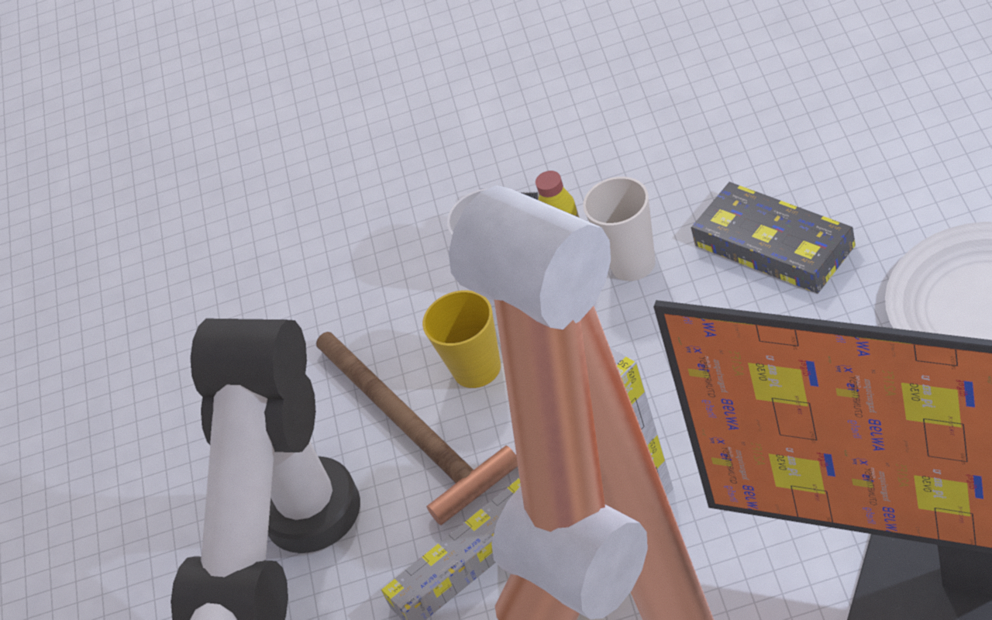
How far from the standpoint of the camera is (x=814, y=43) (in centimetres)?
248.1

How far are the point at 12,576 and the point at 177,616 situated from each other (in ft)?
1.069

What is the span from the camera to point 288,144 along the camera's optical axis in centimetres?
259.4

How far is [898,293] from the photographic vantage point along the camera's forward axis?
216.1 centimetres

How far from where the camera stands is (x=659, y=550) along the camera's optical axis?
5.128 feet

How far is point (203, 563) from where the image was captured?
6.556 feet

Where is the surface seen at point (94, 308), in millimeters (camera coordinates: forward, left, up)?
(2478, 506, 2)

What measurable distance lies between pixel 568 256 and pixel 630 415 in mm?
210

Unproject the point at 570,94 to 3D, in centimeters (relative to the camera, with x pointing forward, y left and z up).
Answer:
(252.6, -9.6, 27.7)

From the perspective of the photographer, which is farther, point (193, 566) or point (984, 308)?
point (984, 308)

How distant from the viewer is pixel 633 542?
135.7cm

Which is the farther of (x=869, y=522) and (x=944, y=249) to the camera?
(x=944, y=249)

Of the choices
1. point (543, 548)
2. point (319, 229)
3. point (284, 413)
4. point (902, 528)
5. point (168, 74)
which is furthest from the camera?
point (168, 74)

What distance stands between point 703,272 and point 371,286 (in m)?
0.408

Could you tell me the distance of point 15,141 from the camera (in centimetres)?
273.6

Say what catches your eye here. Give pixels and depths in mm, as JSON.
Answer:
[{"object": "cup", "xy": [624, 225], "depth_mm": 2206}, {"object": "box", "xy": [773, 236], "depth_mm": 2238}]

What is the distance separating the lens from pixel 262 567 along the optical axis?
1.983 metres

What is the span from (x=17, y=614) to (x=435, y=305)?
57.9 centimetres
